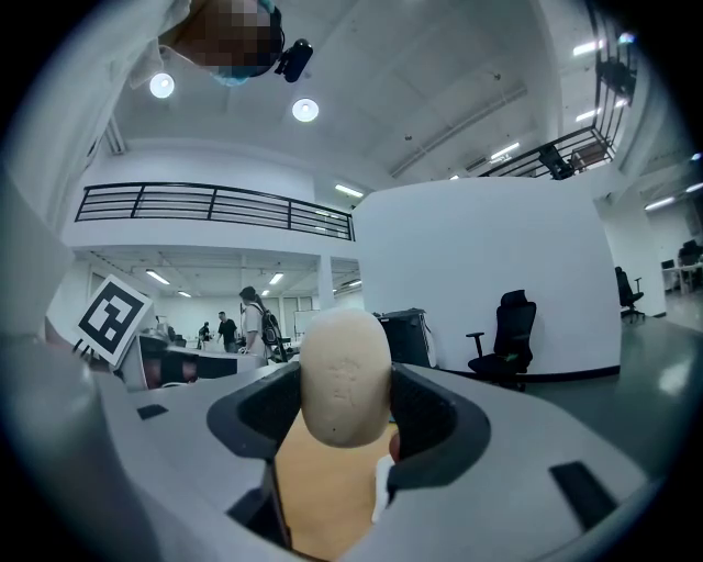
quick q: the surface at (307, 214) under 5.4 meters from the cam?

yes

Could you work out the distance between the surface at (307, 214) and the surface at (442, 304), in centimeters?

about 291 centimeters

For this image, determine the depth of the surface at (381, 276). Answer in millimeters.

about 2864 millimeters

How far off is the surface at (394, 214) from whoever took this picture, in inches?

about 106 inches

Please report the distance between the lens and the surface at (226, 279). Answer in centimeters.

about 352 centimeters

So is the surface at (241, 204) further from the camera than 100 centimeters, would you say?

yes

